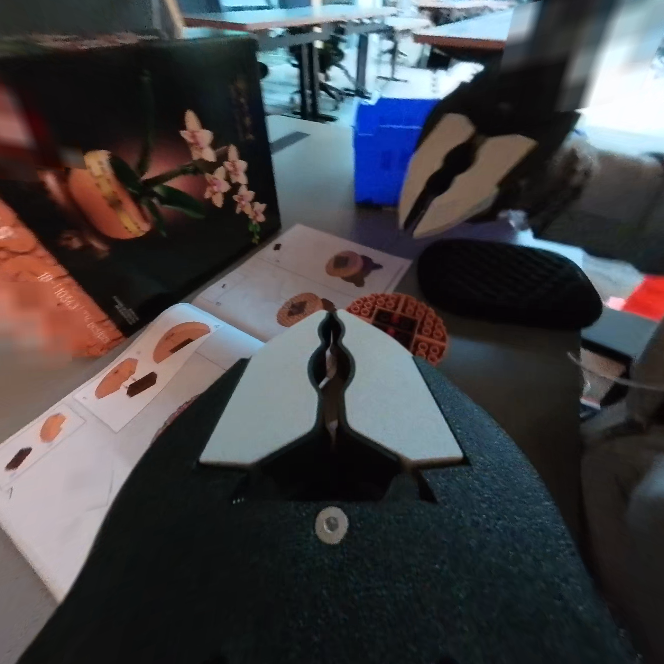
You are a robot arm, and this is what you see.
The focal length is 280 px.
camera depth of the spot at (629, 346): 35.0 centimeters
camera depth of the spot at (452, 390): 8.2 centimeters
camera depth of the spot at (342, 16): 224.7 centimeters
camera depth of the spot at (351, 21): 254.3 centimeters
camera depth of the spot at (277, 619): 4.0 centimeters
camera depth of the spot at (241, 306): 29.6 centimeters
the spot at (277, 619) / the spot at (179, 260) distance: 30.2 centimeters
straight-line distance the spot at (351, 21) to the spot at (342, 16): 42.5 centimeters
